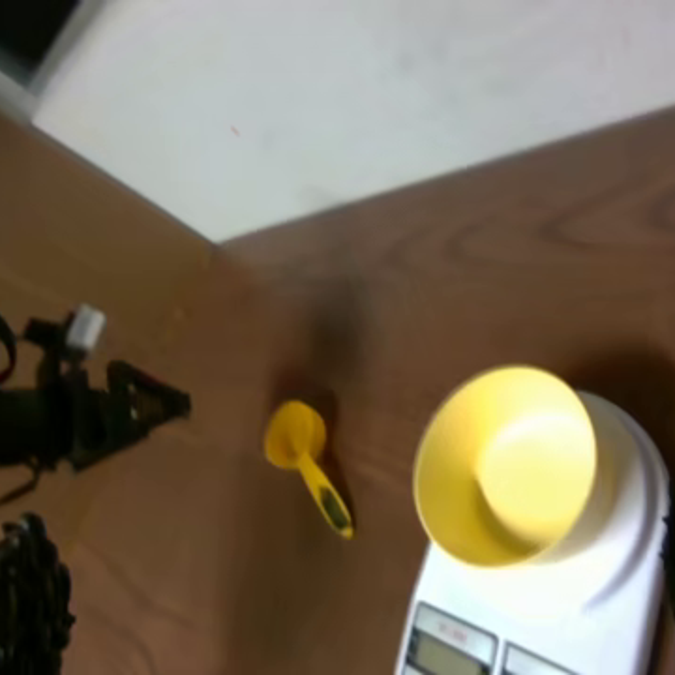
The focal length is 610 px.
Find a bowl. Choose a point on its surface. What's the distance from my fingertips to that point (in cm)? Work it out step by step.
Where the fingertips would meet: pixel (339, 558), depth: about 9.5 cm
Bowl: pixel (507, 460), depth: about 39.1 cm
Ahead = object depth - fingertip depth = 39.1 - 9.5 = 29.6 cm
Right of the fingertips: about 10.7 cm
Down from the fingertips: about 4.6 cm
Distance = sqrt(ahead^2 + right^2 + down^2) = sqrt(29.6^2 + 10.7^2 + 4.6^2) = 31.8 cm
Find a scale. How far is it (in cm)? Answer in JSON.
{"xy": [572, 610], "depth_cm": 33.3}
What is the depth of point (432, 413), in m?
0.522
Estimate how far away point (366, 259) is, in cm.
71.3
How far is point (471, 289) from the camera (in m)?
0.559
